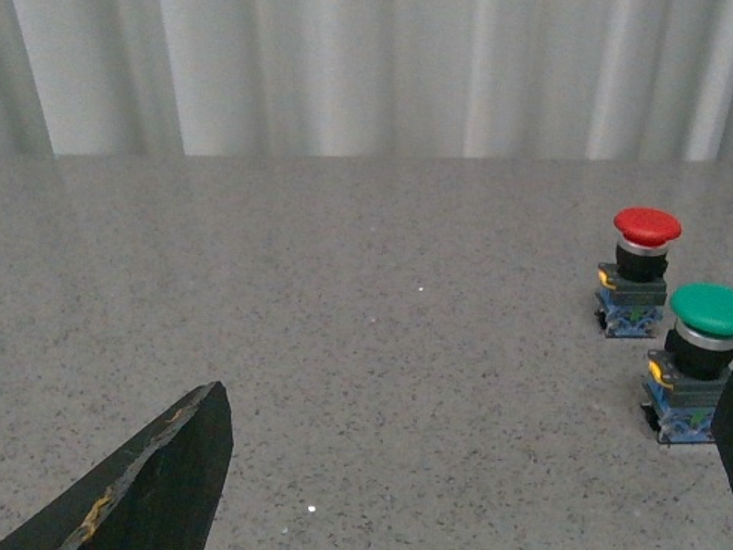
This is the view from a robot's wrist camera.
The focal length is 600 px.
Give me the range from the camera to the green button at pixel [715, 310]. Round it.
Its depth is about 27 centimeters.
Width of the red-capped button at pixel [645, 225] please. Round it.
Close to 4 centimeters.
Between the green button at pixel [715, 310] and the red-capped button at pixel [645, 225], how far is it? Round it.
Somewhere around 9 centimeters.
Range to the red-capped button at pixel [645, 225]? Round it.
Depth: 34 centimeters.
